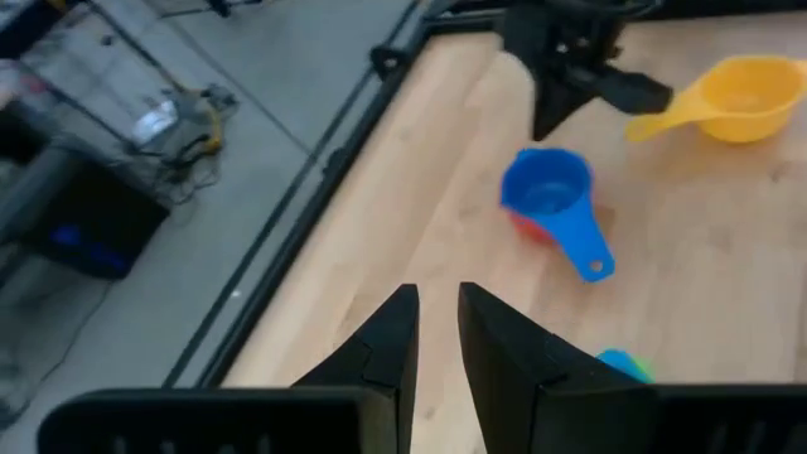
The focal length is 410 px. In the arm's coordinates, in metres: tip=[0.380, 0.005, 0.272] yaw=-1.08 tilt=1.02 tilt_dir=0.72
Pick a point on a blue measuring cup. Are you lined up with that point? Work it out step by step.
Blue measuring cup: at (547, 175)
Going straight down, the gripper lands at: (545, 449)
Gap right in the picture: about 0.048 m
Gap up in the picture: about 0.191 m
Picture right, in the arm's axes = (cos(yaw), sin(yaw)) = (cos(-1.08), sin(-1.08)) = (0.471, -0.882)
Picture up, in the arm's axes = (-sin(yaw), cos(yaw)) = (0.882, 0.471)
Move = gap right * picture right + gap up * picture up = 0.048 * (0.471, -0.882) + 0.191 * (0.882, 0.471) = (0.191, 0.048) m
Target = tip + move = (0.380, 0.005) + (0.191, 0.048) = (0.571, 0.053) m
Length of the move = sqrt(0.191^2 + 0.048^2) = 0.197 m
Lined up (within 0.02 m)? 0.197 >= 0.02, so no
